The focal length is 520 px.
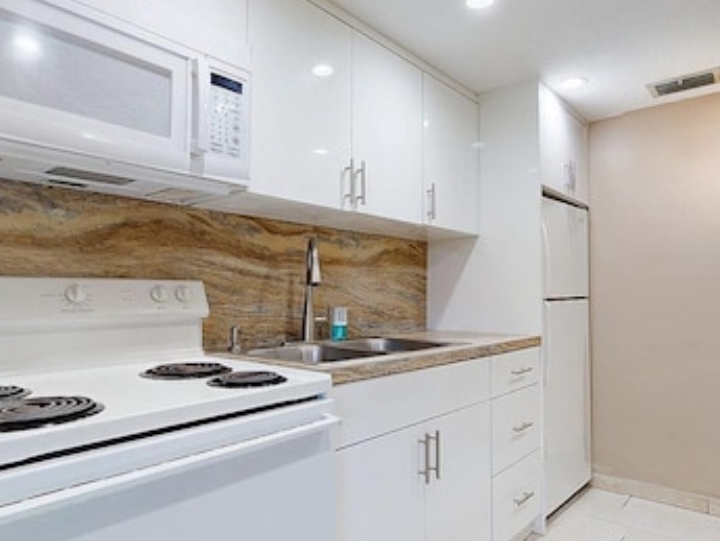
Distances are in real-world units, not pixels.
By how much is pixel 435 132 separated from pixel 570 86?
31.4 inches

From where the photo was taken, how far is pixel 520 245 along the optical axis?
248 centimetres

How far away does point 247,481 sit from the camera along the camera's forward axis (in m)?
1.06

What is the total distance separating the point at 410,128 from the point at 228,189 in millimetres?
1008

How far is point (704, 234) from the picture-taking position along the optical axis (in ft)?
8.74

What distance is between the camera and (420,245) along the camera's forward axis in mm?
2801

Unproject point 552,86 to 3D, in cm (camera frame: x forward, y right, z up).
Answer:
(259, 95, 90)

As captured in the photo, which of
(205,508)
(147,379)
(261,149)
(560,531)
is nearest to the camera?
(205,508)

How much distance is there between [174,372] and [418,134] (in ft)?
4.75

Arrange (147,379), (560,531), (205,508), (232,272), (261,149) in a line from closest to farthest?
(205,508) < (147,379) < (261,149) < (232,272) < (560,531)

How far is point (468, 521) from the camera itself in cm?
186

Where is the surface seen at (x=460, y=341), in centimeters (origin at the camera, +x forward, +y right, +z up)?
(214, 42, -30)

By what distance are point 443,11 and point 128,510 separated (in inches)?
73.0

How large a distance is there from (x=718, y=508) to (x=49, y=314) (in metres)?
3.06

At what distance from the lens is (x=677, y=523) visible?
8.12 feet

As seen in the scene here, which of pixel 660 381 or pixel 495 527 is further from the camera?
pixel 660 381

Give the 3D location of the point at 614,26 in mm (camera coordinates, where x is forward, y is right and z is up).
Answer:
(2023, 976, 933)

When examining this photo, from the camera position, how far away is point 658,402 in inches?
108

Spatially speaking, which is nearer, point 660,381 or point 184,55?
point 184,55

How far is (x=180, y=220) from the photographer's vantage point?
1.70 meters

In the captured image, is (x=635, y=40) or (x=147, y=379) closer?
(x=147, y=379)

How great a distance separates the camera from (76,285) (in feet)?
4.52

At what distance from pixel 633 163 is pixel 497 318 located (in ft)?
3.99
